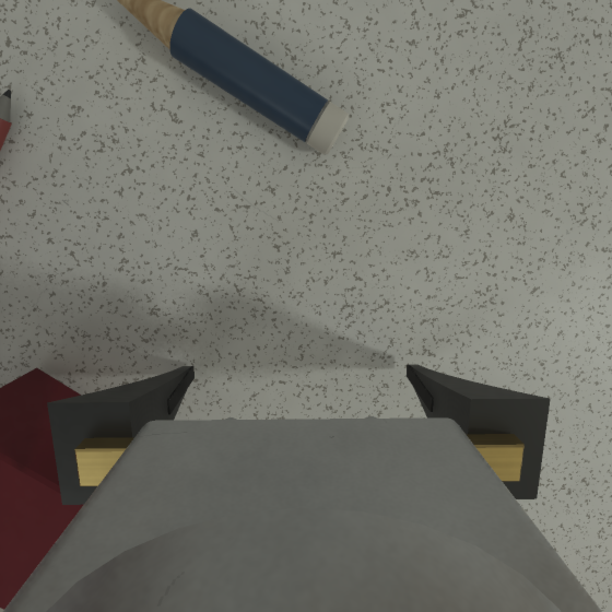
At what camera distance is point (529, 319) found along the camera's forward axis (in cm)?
16.7

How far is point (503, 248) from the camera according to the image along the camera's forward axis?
16.1 centimetres

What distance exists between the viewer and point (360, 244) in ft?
0.517

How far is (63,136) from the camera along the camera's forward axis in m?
0.145

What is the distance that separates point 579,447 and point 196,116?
0.211 metres

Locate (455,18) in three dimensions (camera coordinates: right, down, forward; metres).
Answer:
(0.054, -0.104, 0.145)

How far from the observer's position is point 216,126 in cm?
14.7

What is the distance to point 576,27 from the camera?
0.147 meters

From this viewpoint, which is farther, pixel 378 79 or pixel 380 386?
pixel 380 386

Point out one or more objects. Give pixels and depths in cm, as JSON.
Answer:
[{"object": "marker", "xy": [242, 72], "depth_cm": 13.0}, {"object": "block", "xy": [28, 479], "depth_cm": 11.8}]

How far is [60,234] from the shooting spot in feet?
0.495

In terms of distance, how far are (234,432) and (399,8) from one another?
0.152 metres

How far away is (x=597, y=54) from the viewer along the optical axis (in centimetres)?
14.9

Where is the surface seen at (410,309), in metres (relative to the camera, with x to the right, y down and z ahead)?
(0.042, 0.002, 0.163)

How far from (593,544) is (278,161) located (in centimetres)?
22.5

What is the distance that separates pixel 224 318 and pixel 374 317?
0.060m
